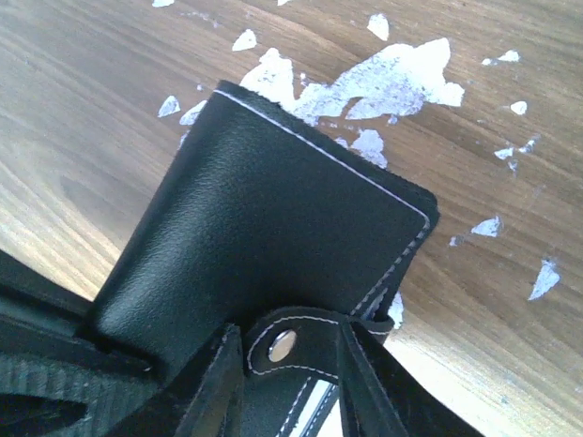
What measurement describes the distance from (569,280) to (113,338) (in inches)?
5.49

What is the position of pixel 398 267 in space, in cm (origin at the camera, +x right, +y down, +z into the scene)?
(3.0, 1.4, 10.1)

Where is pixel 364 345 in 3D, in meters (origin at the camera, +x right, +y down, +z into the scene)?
(0.015, 0.026, 0.077)

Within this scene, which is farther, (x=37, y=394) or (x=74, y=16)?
(x=74, y=16)

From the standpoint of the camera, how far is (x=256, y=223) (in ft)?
0.297

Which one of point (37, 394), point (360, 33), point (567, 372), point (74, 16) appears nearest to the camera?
point (37, 394)

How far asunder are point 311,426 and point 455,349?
5.8 cm

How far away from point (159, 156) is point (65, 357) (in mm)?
115

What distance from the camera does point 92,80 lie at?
188 millimetres

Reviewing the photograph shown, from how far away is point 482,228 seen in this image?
0.421ft

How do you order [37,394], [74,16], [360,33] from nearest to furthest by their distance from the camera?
[37,394]
[360,33]
[74,16]

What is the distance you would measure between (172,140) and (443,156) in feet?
0.389

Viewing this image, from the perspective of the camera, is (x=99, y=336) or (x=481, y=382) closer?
(x=99, y=336)

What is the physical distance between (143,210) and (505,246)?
155 mm

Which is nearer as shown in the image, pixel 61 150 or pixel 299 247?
pixel 299 247

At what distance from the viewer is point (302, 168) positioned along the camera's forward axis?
8.9cm

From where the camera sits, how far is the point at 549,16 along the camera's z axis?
0.396ft

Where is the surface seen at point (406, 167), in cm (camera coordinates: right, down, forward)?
(4.3, -1.9, 13.7)

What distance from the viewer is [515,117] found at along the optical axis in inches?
4.90

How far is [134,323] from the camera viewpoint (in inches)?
3.62

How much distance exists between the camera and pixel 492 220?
0.127 m

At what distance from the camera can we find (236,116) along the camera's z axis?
86 mm

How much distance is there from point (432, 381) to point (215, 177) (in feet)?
0.357
